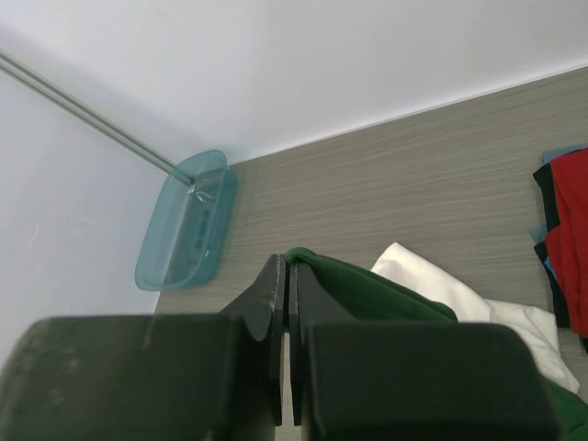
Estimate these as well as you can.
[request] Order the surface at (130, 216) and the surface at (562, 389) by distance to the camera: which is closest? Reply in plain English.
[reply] I'd say the surface at (562, 389).
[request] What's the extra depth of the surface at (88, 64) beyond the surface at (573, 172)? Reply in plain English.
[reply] Around 31.3 cm, I think.
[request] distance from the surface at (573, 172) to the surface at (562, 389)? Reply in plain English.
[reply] About 24.2 cm.
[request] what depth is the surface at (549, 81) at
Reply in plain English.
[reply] That's 56.0 cm.
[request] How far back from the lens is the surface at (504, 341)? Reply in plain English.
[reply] The camera is 3.3 cm from the surface at (504, 341).
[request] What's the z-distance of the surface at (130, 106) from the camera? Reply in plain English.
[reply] I'd say 83.0 cm.
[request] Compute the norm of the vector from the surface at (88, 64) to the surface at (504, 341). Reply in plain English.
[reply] approx 88.6 cm
